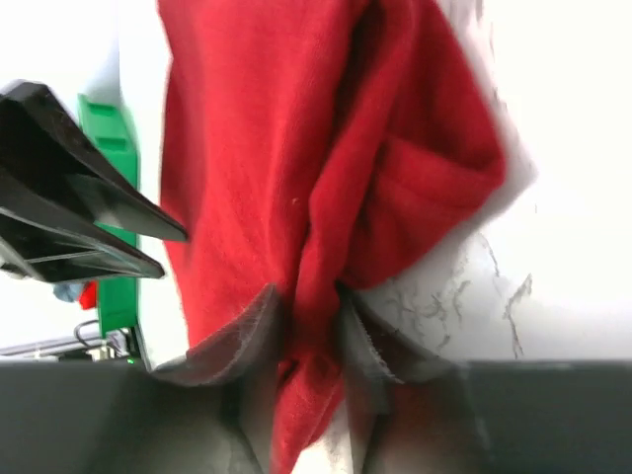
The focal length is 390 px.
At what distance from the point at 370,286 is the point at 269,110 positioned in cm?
7.2

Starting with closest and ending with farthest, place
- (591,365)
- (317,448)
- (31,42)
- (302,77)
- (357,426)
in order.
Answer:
(591,365)
(357,426)
(302,77)
(317,448)
(31,42)

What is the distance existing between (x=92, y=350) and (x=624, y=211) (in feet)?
2.61

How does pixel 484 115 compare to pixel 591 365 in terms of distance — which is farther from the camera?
pixel 484 115

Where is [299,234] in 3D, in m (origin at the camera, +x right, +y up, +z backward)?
(-0.004, 0.001, -0.118)

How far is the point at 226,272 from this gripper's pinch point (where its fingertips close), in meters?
0.06

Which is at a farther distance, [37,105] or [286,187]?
[37,105]

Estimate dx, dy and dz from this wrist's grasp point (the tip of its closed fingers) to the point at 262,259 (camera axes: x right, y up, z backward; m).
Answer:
(-0.020, 0.012, -0.011)

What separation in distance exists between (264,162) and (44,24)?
26.31 inches

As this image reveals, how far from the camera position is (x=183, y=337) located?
1.327 ft

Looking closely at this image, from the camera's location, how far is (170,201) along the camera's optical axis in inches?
10.72

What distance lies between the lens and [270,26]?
12.9 cm

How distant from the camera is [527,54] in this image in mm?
89

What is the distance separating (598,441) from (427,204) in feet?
0.26

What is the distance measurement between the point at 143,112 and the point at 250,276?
15.98 inches

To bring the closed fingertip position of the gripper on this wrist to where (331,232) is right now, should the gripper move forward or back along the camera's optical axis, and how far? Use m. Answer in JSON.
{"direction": "back", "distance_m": 0.039}

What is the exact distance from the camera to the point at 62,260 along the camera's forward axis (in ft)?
0.81

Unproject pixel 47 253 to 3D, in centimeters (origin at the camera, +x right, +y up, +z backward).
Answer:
(-16.4, -1.0, -23.6)

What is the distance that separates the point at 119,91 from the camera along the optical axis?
0.68 metres

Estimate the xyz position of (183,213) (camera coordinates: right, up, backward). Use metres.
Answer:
(-0.089, 0.016, -0.261)

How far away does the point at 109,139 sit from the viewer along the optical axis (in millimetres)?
557

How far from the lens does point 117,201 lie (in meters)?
0.25

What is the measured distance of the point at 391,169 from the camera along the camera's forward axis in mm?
108

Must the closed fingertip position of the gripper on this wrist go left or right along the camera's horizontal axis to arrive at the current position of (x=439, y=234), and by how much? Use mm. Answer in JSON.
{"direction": "right", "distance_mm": 37}

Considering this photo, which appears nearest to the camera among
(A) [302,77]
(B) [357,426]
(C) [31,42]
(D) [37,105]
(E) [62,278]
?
(B) [357,426]

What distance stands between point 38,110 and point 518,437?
0.27 metres

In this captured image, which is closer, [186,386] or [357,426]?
[186,386]
